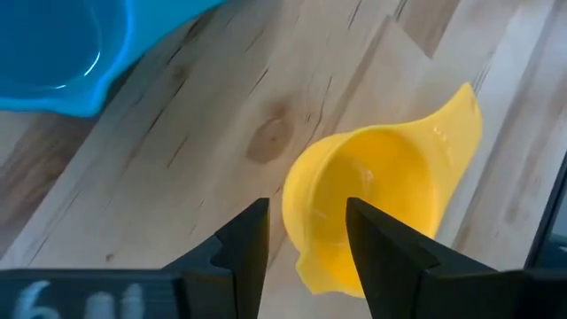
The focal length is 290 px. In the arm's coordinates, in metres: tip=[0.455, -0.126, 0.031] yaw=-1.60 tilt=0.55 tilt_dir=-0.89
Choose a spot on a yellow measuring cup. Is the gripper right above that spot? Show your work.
Yellow measuring cup: pixel (394, 177)
Going straight down, the gripper lands at: (310, 211)
Offset right in the picture ~ 0.054 m
Offset up in the picture ~ 0.011 m
Picture right, in the arm's axes = (cos(yaw), sin(yaw)) = (cos(-1.60), sin(-1.60)) = (-0.029, -1.000)
Picture up, in the arm's axes = (-sin(yaw), cos(yaw)) = (1.000, -0.029)
Move = offset right * picture right + offset up * picture up = 0.054 * (-0.029, -1.000) + 0.011 * (1.000, -0.029) = (0.009, -0.054) m
New position = tip + move = (0.455, -0.126) + (0.009, -0.054) = (0.464, -0.180) m
Length of the move = sqrt(0.009**2 + (-0.054)**2) = 0.055 m
Lined up (within 0.02 m)? 0.055 >= 0.02, so no
